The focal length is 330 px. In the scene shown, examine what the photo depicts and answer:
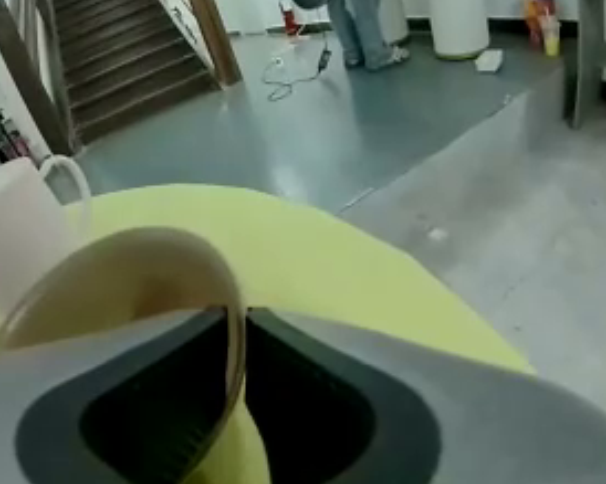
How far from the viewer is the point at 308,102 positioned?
1.574 m

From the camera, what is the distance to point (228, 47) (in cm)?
209.0

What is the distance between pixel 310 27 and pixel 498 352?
3.594 meters

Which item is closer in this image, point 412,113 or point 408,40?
point 412,113

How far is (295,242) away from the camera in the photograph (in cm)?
20.9

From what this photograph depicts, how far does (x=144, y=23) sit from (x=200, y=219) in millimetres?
3358

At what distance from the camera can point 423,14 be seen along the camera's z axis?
1864 millimetres

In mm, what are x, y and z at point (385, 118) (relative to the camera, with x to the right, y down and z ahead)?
(339, -470, 1260)

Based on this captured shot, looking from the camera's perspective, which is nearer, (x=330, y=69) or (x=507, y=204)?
(x=507, y=204)

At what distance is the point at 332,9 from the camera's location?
157.0cm

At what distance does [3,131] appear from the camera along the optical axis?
1.477 metres

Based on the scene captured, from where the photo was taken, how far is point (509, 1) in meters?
1.380

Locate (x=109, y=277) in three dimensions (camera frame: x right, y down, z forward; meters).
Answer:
(-0.085, 0.020, 0.138)

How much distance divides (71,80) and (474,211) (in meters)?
3.119

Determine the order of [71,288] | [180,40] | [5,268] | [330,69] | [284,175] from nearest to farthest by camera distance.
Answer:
1. [71,288]
2. [5,268]
3. [284,175]
4. [330,69]
5. [180,40]

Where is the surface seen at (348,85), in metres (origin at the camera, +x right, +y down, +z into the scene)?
(0.258, -0.797, 1.618)

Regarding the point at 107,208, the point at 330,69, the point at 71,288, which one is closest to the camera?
the point at 71,288

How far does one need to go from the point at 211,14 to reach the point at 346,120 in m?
1.450

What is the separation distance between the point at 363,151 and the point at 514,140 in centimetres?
48.4

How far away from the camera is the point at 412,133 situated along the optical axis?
112.7 centimetres

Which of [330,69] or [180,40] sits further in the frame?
[180,40]

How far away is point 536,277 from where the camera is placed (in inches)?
25.81

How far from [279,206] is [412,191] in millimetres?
771
